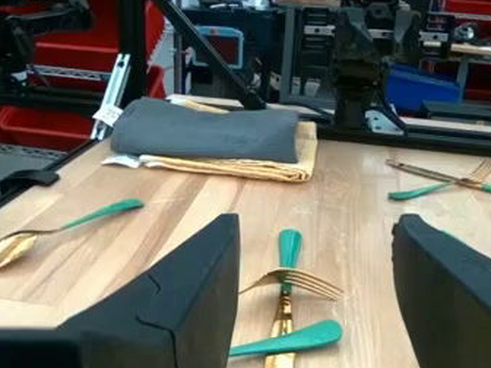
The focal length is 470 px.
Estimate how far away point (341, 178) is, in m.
0.62
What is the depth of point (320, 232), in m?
0.48
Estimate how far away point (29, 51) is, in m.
0.82
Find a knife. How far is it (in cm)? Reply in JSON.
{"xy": [278, 362], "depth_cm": 31.1}
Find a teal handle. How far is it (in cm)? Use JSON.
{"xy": [317, 335], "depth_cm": 33.0}
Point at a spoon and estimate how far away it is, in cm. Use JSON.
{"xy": [15, 244], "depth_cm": 41.0}
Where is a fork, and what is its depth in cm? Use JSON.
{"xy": [294, 276], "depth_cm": 38.3}
